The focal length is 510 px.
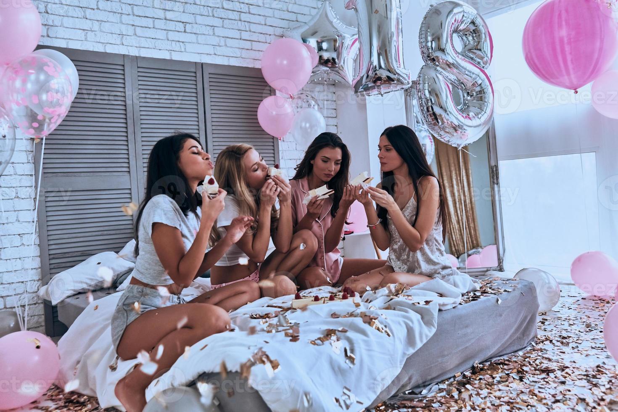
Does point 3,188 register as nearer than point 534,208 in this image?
Yes

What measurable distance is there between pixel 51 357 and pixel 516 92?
3802 millimetres

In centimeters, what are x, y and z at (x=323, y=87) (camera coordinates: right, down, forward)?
(14, -113, 490)

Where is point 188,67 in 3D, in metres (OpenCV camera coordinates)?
(-0.96, -1.10, 4.07)

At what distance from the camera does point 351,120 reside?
4824 mm

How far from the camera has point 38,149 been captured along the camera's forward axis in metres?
3.42

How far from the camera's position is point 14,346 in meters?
2.03

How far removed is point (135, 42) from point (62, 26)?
50 centimetres

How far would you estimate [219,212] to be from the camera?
6.08ft

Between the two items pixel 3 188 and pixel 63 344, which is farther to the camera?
pixel 3 188

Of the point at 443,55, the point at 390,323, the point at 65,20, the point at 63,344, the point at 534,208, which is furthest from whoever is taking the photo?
the point at 534,208

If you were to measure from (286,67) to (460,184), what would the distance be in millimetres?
1810

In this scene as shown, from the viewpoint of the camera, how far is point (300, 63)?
3.86 meters

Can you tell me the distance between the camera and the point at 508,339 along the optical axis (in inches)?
91.4

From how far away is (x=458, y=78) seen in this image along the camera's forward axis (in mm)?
3062

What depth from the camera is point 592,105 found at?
3.63 m

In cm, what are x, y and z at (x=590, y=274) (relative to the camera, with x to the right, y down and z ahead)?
(172, 42, 312)

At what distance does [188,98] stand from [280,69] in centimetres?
80

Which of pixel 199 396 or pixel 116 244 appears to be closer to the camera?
pixel 199 396

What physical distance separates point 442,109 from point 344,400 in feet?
6.42

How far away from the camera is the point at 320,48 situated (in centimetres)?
414

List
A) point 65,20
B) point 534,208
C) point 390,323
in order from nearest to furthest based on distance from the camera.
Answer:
point 390,323, point 65,20, point 534,208

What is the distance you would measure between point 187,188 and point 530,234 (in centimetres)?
327
